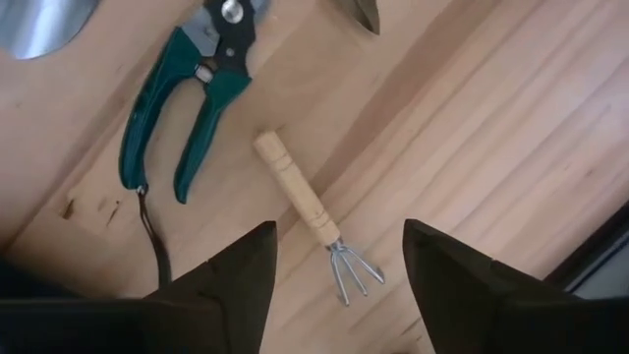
Query: If a loop walks image rows from top to bottom, which of the wooden handle @ (269, 147) or the tool handle @ (228, 84) does it hit last?
Result: The wooden handle.
Query: If a banner gradually covered the image from the bottom up, which of the tool handle @ (228, 84) or the wooden handle @ (269, 147) would be hidden first?
Result: The wooden handle.
